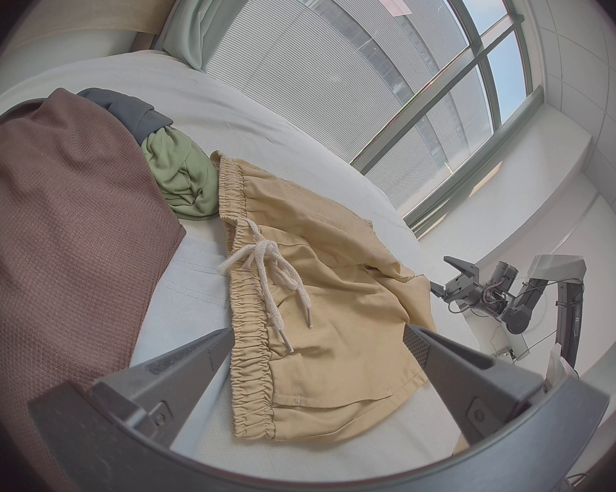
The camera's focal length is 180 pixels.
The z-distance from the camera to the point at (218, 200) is 189 millimeters.
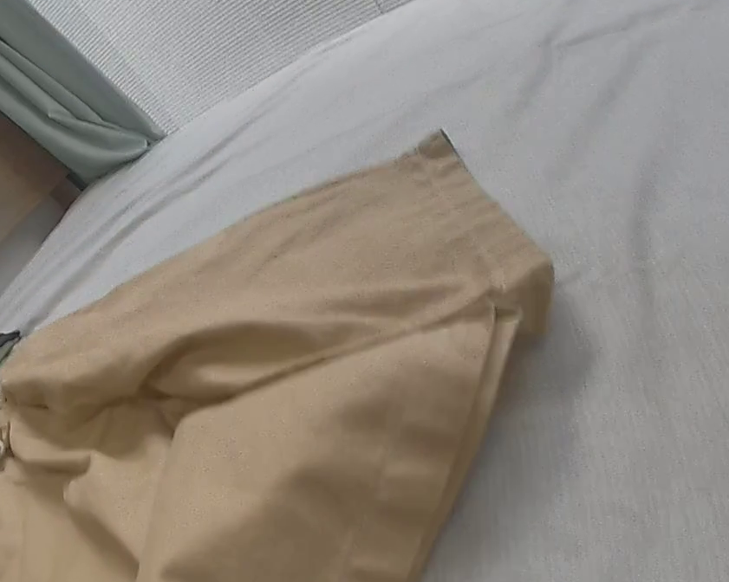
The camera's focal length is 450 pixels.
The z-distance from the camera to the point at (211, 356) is 202 millimeters.
